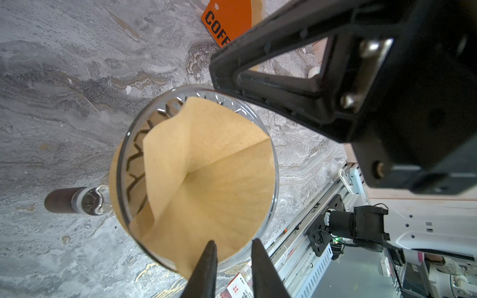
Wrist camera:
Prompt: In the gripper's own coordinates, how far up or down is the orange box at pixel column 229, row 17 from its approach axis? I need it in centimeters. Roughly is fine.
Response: Up 16 cm

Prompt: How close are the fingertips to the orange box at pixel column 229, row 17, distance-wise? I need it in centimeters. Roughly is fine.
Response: 36 cm

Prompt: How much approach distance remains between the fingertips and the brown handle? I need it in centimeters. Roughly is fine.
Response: 5 cm

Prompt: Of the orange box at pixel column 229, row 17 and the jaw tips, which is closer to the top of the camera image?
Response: The orange box at pixel column 229, row 17

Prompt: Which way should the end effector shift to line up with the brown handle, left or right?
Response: Left

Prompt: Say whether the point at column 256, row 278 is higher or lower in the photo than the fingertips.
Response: Lower

